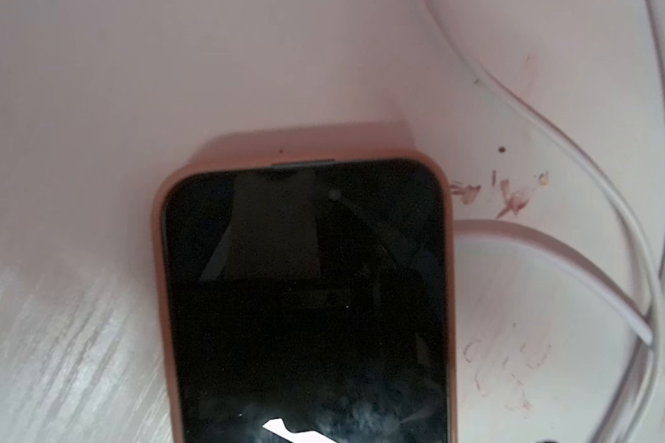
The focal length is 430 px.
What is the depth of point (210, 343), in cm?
10.8
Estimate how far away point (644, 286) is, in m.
0.138
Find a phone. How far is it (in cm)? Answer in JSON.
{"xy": [307, 257], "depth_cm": 10.8}
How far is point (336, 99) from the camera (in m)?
0.116
